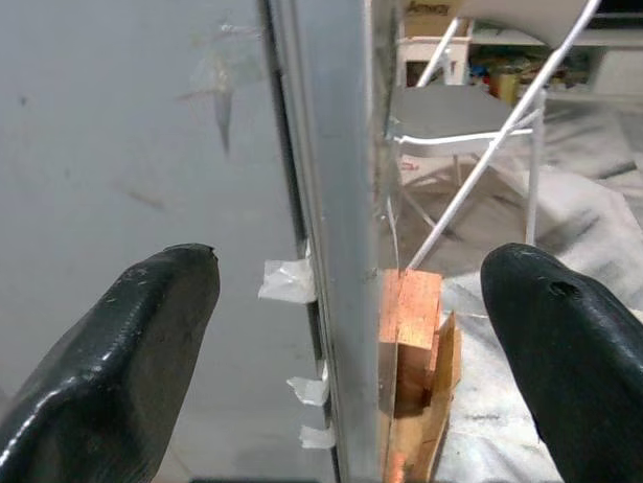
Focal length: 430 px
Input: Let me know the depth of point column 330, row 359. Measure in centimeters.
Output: 31.2 cm
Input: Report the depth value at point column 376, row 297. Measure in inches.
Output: 10.9 in
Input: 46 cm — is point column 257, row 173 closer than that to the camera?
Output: yes
